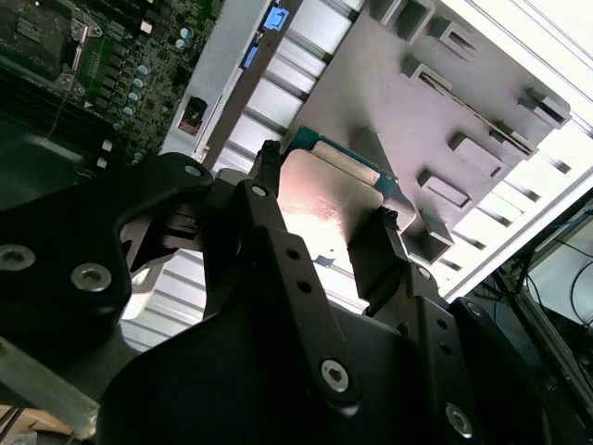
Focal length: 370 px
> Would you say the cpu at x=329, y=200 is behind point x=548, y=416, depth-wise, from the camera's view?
yep
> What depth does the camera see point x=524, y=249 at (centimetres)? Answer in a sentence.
Point x=524, y=249 appears at a camera distance of 131.9 centimetres.
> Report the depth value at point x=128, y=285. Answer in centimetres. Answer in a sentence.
The camera is separated from point x=128, y=285 by 6.7 centimetres.
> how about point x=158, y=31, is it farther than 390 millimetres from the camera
nope
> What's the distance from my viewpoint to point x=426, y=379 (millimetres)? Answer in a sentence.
From where the picture was taken, point x=426, y=379 is about 73 millimetres away.
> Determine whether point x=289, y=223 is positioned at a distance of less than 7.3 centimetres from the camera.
nope
